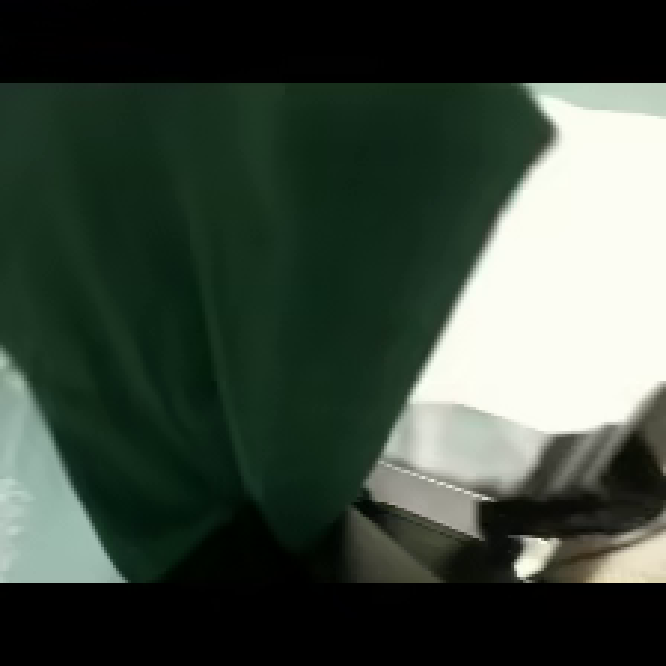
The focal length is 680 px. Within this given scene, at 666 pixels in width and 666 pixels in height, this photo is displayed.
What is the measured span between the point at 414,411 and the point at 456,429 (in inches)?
1.15

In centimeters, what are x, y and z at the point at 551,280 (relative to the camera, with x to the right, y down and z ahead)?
(15.2, -5.2, 39.6)

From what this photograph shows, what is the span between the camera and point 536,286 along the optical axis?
1.304ft

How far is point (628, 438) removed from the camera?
0.425 m

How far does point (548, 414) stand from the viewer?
42.4cm

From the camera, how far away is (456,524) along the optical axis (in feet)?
1.487

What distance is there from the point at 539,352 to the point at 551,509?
0.359ft

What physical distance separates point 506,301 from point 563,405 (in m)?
0.077

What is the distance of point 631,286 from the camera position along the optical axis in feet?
1.290

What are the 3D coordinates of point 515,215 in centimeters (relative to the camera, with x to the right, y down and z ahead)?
(12.8, -8.7, 38.5)

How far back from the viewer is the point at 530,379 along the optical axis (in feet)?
1.369

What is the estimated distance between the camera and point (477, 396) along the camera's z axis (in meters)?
0.424

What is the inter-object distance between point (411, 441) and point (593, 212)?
17.1cm

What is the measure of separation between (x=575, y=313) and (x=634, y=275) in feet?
0.123

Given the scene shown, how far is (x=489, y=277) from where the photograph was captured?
397mm

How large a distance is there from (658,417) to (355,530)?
0.336 m

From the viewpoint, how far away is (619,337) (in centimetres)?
40.4

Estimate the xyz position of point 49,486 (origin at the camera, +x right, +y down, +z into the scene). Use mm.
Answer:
(-165, 80, 469)
